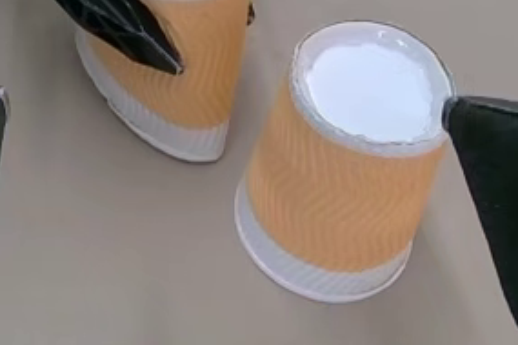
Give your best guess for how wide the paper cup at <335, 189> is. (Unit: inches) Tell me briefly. The width of the paper cup at <335, 189> is 2.3 in.
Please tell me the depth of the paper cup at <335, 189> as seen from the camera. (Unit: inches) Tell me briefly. From where the picture was taken, the paper cup at <335, 189> is about 9.0 in away.
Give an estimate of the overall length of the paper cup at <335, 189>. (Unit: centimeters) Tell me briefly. From one end to the other, the paper cup at <335, 189> is roughly 10.0 cm.
